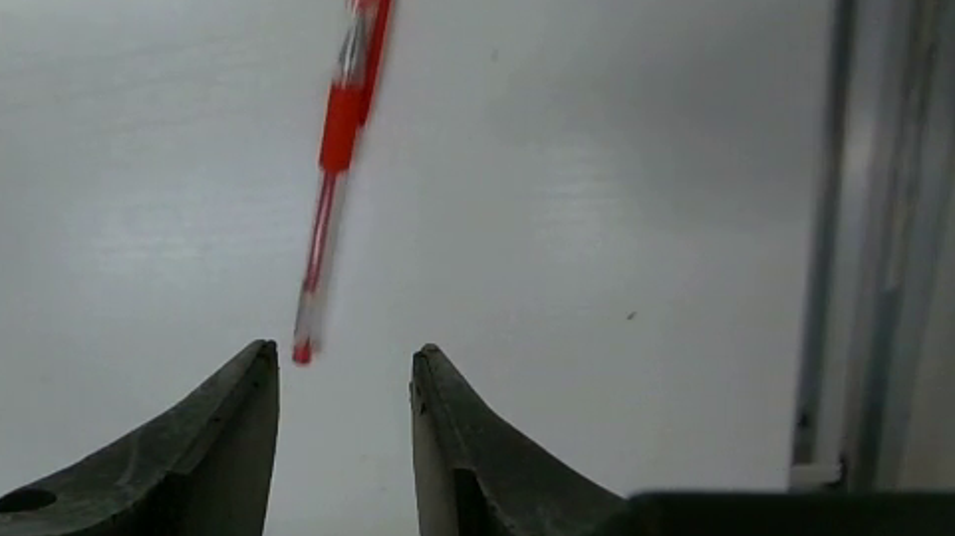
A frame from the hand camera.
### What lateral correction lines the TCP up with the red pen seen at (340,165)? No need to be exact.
I'd say 6 mm left.

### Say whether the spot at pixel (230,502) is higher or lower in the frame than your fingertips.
In the frame, the spot at pixel (230,502) appears lower than the fingertips.

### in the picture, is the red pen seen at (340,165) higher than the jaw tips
Yes.

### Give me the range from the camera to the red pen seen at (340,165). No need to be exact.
Approximately 260 mm.

